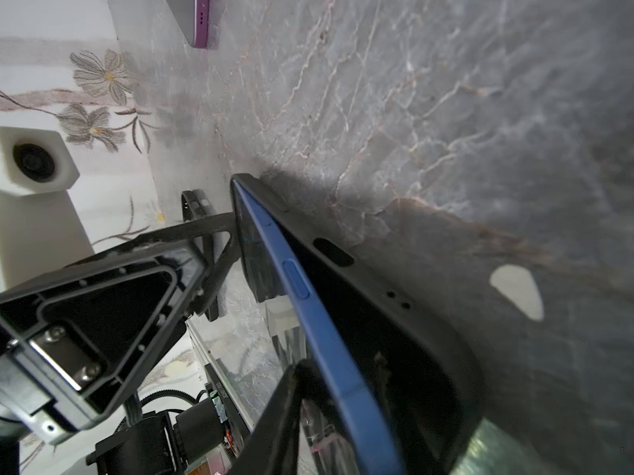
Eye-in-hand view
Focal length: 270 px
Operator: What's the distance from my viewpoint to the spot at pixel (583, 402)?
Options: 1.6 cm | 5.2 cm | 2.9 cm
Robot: 5.2 cm
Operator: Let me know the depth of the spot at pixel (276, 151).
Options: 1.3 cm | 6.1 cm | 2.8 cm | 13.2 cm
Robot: 13.2 cm
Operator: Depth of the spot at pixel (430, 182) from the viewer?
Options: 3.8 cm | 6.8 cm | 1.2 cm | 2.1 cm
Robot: 6.8 cm
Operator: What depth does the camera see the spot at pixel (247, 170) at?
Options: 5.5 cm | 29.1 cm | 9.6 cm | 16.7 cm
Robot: 16.7 cm
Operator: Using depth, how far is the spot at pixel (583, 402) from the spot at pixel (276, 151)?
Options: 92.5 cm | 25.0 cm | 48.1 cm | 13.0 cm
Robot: 13.0 cm
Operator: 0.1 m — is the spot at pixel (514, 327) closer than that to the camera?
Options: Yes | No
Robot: Yes
